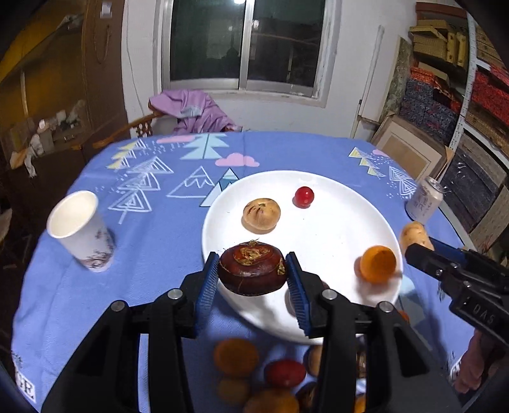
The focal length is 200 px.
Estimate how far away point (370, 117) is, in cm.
120.4
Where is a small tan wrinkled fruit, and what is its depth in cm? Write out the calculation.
Position in the image: (261, 215)
Opposite edges: (242, 212), (279, 219)
Span in pixels = sqrt((279 - 242)**2 + (219 - 212)**2) = 38 px
True span ~ 4.5 cm
Distance from the camera = focal length * true span / span in pixels = 200 * 4.5 / 38 = 23.7 cm
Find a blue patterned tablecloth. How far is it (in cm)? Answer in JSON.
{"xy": [94, 301], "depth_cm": 15.3}
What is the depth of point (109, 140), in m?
0.681
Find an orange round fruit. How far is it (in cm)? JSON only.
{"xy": [379, 264], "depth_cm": 17.9}
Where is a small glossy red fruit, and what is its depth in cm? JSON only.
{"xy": [303, 197], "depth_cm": 27.9}
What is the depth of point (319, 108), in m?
1.194
